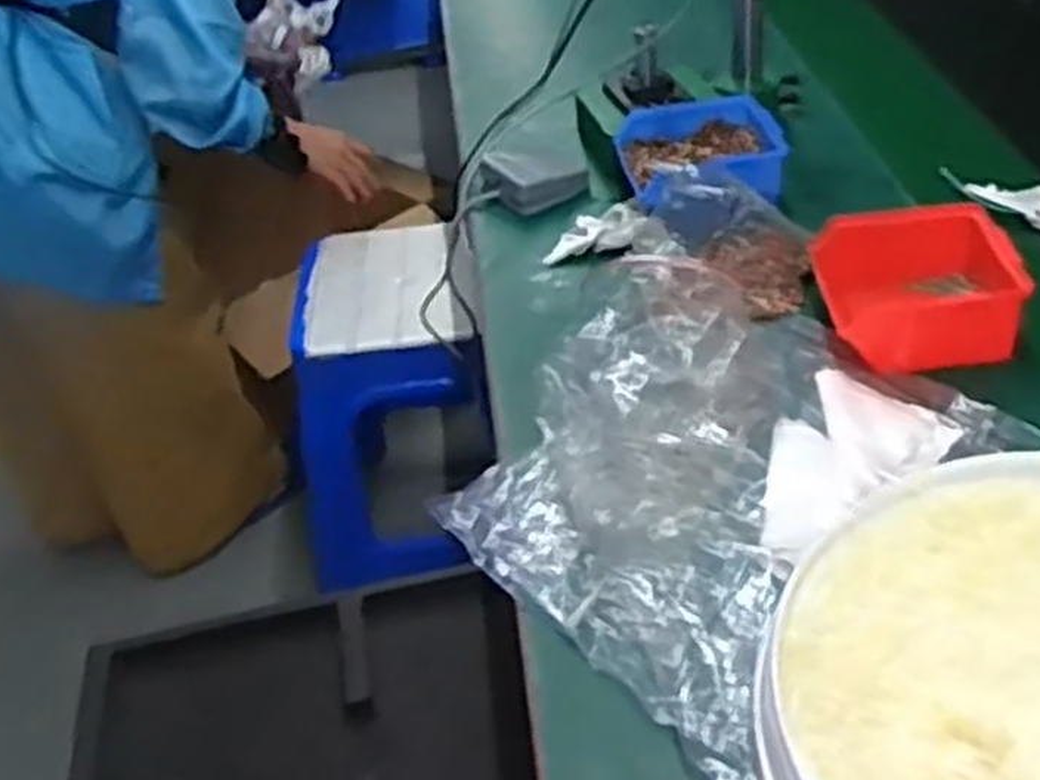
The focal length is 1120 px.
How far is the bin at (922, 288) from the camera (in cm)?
82.5
